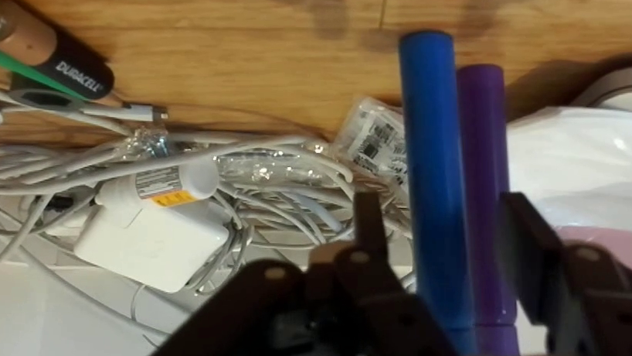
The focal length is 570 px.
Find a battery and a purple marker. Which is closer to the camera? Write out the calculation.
Battery: pixel (47, 48), depth ≈ 17.1 cm
Purple marker: pixel (487, 187), depth ≈ 19.9 cm
Comparison: 17.1 < 19.9
Closer to the camera: battery
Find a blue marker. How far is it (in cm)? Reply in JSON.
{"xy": [432, 172], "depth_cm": 17.1}
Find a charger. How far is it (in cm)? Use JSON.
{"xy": [156, 242], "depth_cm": 33.3}
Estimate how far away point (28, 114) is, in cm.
25.8
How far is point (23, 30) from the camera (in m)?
0.162
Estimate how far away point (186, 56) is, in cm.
19.8
